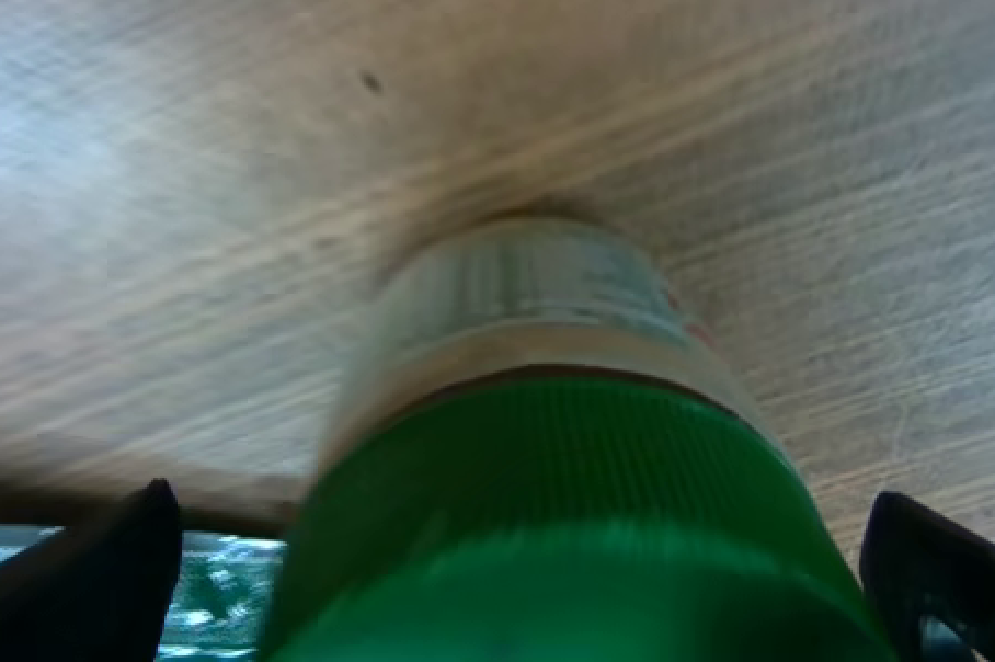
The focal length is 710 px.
### The gripper should point straight at the labelled container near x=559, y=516. How far must it move in each in-plane direction? Answer in a sentence.
Relative to where the gripper currently aims, the labelled container lies 0.1 inches right and 1.0 inches up.

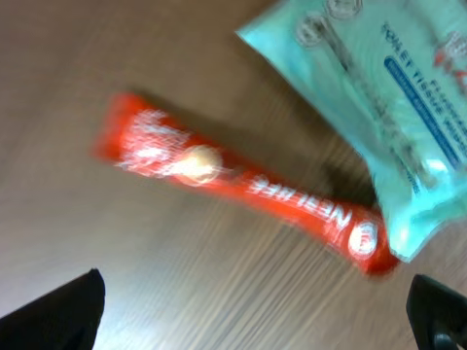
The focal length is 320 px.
### The gripper should point straight at the pale green soft tissue packet. How far must it move in each in-plane direction? Answer in a sentence.
Relative to where the gripper currently aims, the pale green soft tissue packet lies 1.8 inches right and 2.4 inches up.

